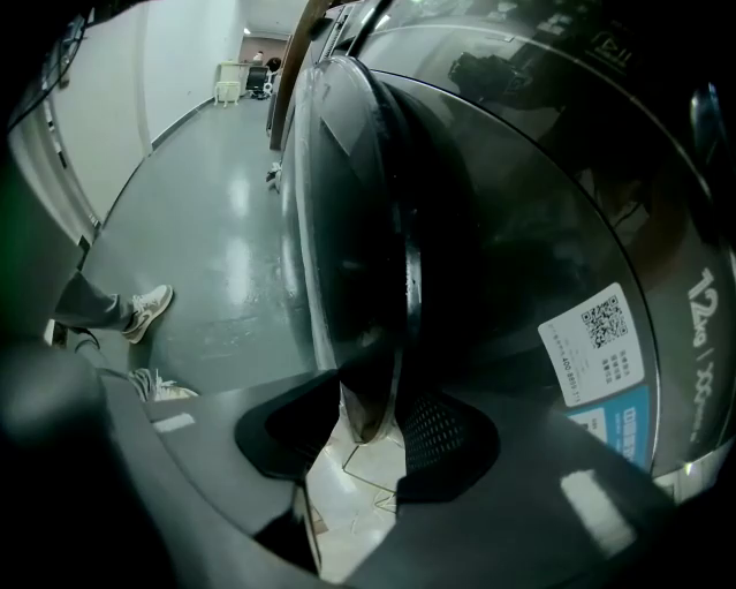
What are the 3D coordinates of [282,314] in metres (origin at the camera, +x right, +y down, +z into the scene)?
(-0.333, 0.079, 0.645)

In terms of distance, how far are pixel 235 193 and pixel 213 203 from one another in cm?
15.1

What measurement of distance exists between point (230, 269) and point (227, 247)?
0.131 metres

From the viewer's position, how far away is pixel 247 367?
0.517 metres

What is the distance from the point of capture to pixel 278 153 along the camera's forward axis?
1135mm

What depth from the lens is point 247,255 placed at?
69.2 cm

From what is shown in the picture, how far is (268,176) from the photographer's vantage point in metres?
0.887

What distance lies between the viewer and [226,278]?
614 millimetres

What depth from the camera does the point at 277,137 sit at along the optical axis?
106.6 centimetres

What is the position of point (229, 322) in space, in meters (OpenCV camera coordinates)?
(-0.517, 0.109, 0.555)

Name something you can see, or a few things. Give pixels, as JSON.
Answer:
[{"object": "door", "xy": [344, 228]}, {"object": "sticker", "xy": [598, 339]}]

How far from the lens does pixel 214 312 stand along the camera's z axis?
544 millimetres

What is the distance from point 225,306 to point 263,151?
1.400 metres

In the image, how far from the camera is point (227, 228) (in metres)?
0.704

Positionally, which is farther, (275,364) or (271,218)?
(271,218)

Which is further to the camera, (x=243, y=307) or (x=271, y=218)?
(x=271, y=218)

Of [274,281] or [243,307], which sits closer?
[243,307]

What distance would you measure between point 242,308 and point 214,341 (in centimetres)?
16.2
